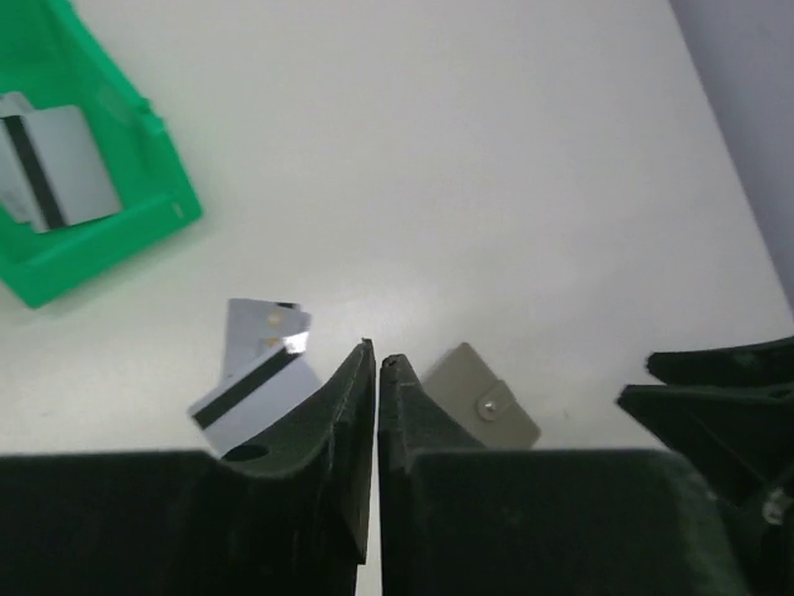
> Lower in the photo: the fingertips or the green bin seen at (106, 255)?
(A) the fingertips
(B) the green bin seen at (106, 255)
(A)
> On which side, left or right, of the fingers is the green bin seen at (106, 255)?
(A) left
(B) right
(A)
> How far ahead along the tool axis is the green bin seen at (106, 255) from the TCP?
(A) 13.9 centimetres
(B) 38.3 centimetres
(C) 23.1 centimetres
(A)
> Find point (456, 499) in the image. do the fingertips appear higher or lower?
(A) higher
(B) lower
(A)
